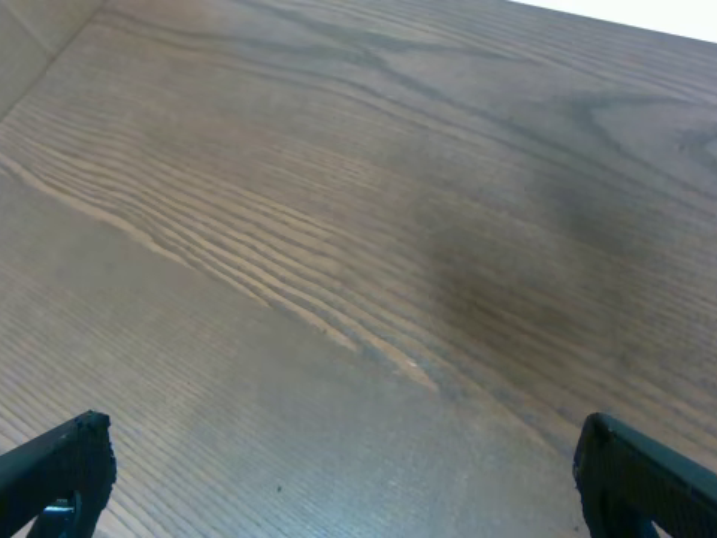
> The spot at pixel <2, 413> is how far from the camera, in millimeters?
358mm
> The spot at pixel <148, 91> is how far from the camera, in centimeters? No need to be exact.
47cm
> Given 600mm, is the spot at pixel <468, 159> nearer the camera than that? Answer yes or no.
yes
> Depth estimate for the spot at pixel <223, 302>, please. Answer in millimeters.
368mm
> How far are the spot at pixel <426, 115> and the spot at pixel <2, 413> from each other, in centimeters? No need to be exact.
41cm
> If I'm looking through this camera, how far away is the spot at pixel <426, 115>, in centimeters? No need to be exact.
41cm
